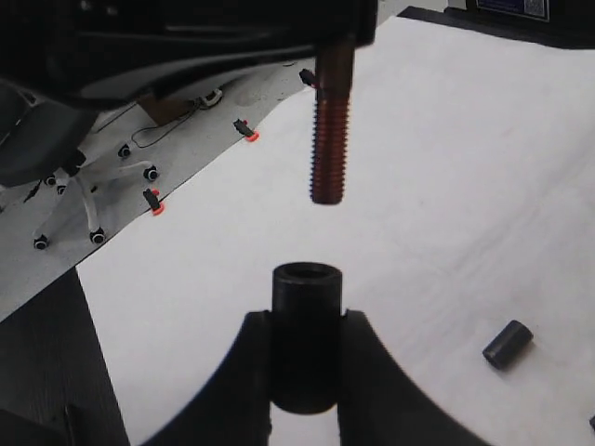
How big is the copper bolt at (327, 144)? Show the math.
Real size ≈ 3.9 cm
Opposite edges: (323, 204), (336, 44)
Size in the image = √((336 - 323)² + (204 - 44)²) = 161 px
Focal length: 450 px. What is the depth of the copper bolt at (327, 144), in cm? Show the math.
Distance from the camera = focal length · real size / size in the image = 450 · 3.9 / 161 = 10.9 cm
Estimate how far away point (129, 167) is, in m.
2.179
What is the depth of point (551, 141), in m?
0.447
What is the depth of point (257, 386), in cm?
8.2
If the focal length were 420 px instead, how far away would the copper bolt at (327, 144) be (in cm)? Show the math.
Distance from the camera = focal length · real size / size in the image = 420 · 3.9 / 161 = 10.2 cm
